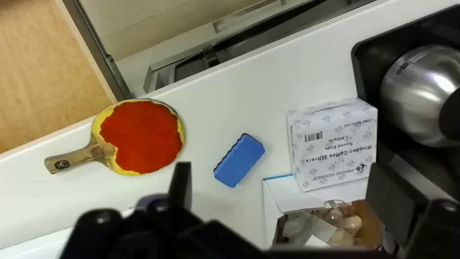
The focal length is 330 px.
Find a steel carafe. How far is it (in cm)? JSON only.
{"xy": [424, 95], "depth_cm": 56.2}
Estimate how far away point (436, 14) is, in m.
0.590
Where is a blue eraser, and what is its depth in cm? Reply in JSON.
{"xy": [239, 160], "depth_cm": 66.2}
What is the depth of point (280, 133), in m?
0.665
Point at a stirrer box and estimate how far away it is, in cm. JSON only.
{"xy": [336, 145], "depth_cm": 61.5}
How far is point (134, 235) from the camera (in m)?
0.110
